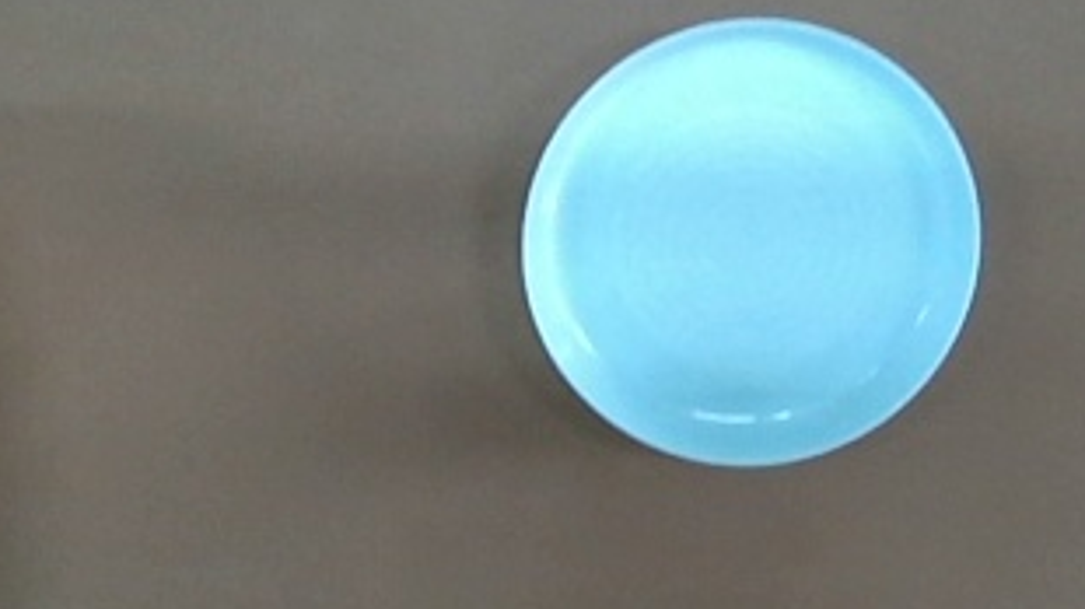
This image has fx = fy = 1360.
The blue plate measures 0.19 metres across.
